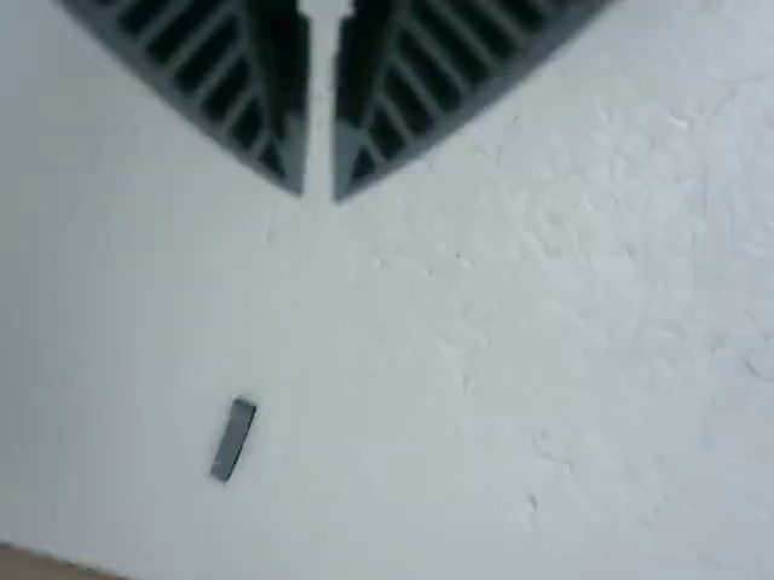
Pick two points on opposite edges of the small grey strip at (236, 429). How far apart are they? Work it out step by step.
True size ≈ 4.7 cm
Opposite edges: (219, 481), (247, 399)
Size in pixels = √((247 − 219)² + (481 − 399)²) = 87 px
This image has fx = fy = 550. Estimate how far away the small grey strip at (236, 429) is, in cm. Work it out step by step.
Distance from the camera = focal length × true size ÷ size in pixels = 550 × 4.7 ÷ 87 = 29.7 cm
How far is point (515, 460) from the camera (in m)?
0.31
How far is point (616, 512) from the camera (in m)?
0.30
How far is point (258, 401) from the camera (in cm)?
31.7
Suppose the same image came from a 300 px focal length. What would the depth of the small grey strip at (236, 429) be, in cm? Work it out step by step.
Distance from the camera = focal length × true size ÷ size in pixels = 300 × 4.7 ÷ 87 = 16.2 cm
